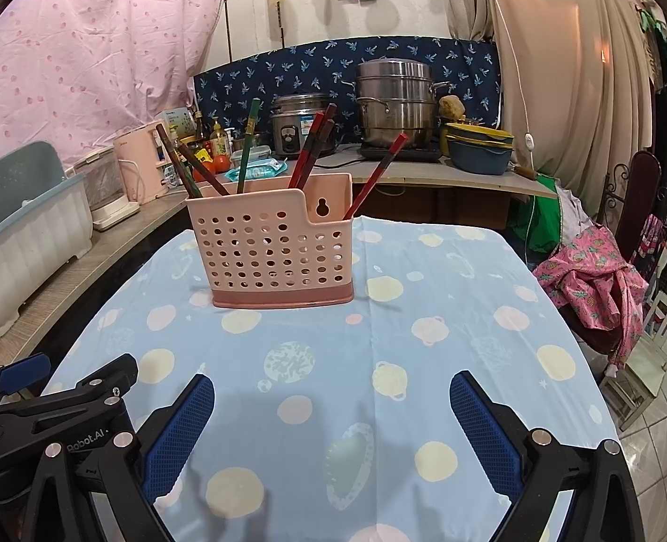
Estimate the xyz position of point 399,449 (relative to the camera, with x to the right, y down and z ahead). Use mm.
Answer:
(52, 138, 193)

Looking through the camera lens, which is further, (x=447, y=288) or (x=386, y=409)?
(x=447, y=288)

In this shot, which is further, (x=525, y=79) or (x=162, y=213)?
(x=525, y=79)

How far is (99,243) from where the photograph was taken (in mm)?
528

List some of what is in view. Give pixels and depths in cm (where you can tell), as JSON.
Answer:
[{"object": "pink perforated utensil holder", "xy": [273, 247], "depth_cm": 31.8}, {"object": "blue planet-print cloth", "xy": [424, 300], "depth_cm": 34.9}, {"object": "white dish rack", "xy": [24, 261]}]

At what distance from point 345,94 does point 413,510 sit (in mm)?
1398

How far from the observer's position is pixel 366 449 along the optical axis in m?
0.196

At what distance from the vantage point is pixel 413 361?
0.883 feet

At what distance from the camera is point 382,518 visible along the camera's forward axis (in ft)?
0.478

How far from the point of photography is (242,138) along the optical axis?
1.193m

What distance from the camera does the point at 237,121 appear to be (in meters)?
1.294

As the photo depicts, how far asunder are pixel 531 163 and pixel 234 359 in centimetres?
110.7

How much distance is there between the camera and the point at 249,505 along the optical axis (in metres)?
0.157

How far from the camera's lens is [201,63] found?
1138mm

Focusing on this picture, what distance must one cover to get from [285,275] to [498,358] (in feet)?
0.838

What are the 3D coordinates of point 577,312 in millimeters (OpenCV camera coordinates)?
(754, 107, 661)

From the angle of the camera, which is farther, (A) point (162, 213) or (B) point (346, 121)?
(B) point (346, 121)

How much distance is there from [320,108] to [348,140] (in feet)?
1.057
